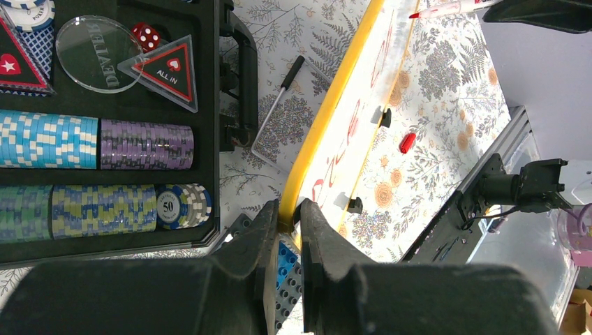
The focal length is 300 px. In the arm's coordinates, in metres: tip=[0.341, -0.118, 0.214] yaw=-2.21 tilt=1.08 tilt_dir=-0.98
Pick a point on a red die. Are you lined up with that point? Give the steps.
Red die: at (144, 33)
Where the gripper would land if lowered vertically: (211, 206)
Offset right in the picture ~ -0.062 m
Offset up in the picture ~ 0.145 m
Picture right, in the arm's axes = (cos(yaw), sin(yaw)) = (cos(-2.21), sin(-2.21)) = (-0.597, -0.803)
Picture up, in the arm's axes = (-sin(yaw), cos(yaw)) = (0.803, -0.597)
Move = offset right * picture right + offset up * picture up = -0.062 * (-0.597, -0.803) + 0.145 * (0.803, -0.597) = (0.153, -0.037) m
Target = tip + move = (0.341, -0.118) + (0.153, -0.037) = (0.494, -0.155) m
Distance to move = sqrt(0.153**2 + (-0.037)**2) = 0.157 m
Lined up (within 0.02 m)? 0.157 >= 0.02, so no
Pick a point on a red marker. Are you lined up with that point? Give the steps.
Red marker: at (410, 139)
Where the gripper would land if lowered vertically: (211, 206)
Offset right in the picture ~ 0.350 m
Offset up in the picture ~ 0.112 m
Picture right, in the arm's axes = (cos(yaw), sin(yaw)) = (cos(-2.21), sin(-2.21)) = (-0.597, -0.803)
Picture up, in the arm's axes = (-sin(yaw), cos(yaw)) = (0.803, -0.597)
Move = offset right * picture right + offset up * picture up = 0.350 * (-0.597, -0.803) + 0.112 * (0.803, -0.597) = (-0.119, -0.348) m
Target = tip + move = (0.341, -0.118) + (-0.119, -0.348) = (0.222, -0.466) m
Distance to move = sqrt((-0.119)**2 + (-0.348)**2) = 0.368 m
Lined up (within 0.02 m)? 0.368 >= 0.02, so no
